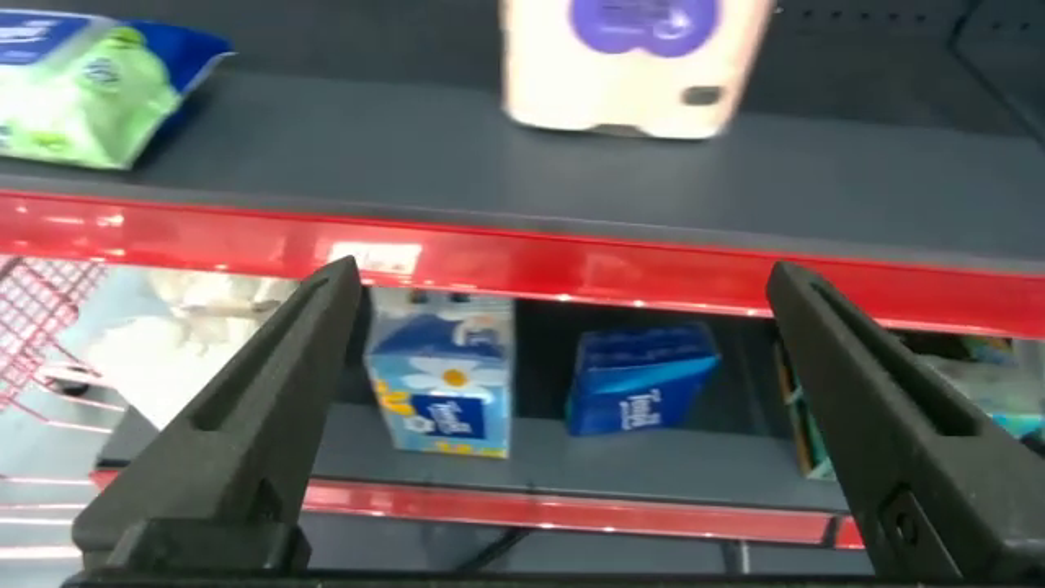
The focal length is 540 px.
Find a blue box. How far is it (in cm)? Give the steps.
Pixel: (637, 384)
Edge pixels: (572, 385), (713, 371)
Span in pixels = √((713 − 572)² + (385 − 371)²) = 142 px
Actual span ≈ 15.6 cm
Distance from the camera = focal length × actual span / span in pixels = 540 × 15.6 / 142 = 59.3 cm
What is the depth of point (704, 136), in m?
0.361
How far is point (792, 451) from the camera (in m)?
0.671
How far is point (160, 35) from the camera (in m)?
0.345
